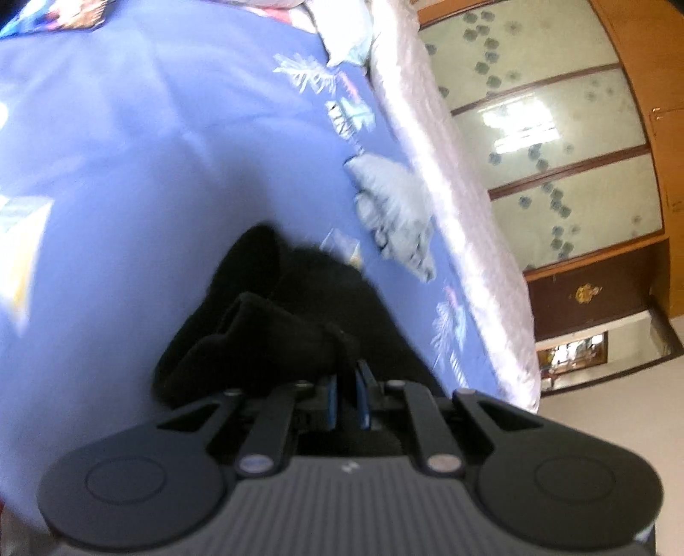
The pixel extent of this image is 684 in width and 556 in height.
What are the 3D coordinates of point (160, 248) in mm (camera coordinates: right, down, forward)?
(-134, -32, 196)

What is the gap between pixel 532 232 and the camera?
2.067 metres

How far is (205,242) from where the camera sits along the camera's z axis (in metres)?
0.233

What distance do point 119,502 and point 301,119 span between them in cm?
45.6

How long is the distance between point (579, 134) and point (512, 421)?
2.403m

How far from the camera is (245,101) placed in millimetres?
303

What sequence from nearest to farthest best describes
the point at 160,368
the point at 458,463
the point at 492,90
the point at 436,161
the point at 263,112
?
1. the point at 458,463
2. the point at 160,368
3. the point at 263,112
4. the point at 436,161
5. the point at 492,90

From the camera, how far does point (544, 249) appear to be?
2.099 metres

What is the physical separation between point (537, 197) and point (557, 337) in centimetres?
162.2

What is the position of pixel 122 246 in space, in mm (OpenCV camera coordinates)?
(-150, -32, 170)

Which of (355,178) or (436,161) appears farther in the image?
(436,161)

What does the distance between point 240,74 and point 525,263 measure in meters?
2.436

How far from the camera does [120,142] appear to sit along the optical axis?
173 mm

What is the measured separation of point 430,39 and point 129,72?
6.928 ft

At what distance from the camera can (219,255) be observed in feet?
0.795

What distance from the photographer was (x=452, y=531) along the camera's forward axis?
40 millimetres

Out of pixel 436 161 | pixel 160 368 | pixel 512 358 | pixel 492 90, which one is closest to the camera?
pixel 160 368

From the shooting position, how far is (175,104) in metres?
0.221

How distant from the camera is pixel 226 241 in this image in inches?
9.91

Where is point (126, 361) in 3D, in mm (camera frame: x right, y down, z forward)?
(-137, 41, 158)

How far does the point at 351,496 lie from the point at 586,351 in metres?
5.058

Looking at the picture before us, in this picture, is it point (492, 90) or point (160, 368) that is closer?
point (160, 368)

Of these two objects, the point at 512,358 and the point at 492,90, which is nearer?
the point at 512,358
